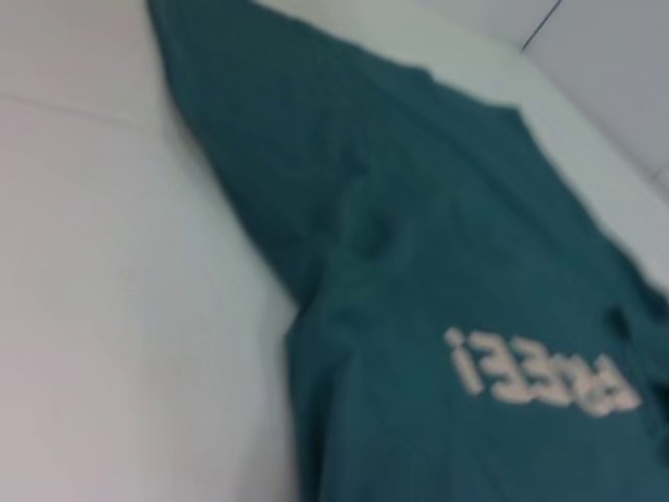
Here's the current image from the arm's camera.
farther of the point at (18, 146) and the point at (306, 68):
The point at (306, 68)
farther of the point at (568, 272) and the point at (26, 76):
The point at (568, 272)
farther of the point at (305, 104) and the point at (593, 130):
The point at (593, 130)
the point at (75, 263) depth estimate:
310 mm
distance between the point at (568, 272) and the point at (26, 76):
458 mm
